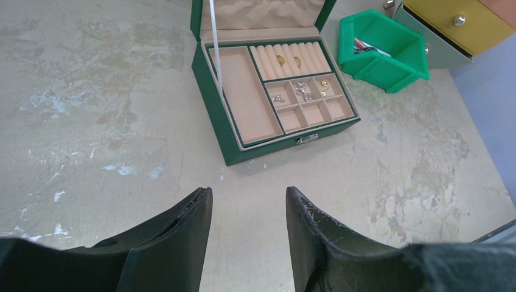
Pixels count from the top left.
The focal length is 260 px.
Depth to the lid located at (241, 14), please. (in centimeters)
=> 37.3 cm
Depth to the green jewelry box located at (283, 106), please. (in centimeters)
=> 38.6 cm
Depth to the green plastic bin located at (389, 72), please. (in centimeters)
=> 51.8 cm
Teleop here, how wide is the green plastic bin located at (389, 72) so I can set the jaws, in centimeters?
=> 13.5 cm
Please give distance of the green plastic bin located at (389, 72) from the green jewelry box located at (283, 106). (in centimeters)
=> 27.4 cm
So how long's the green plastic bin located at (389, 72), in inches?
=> 7.9 in
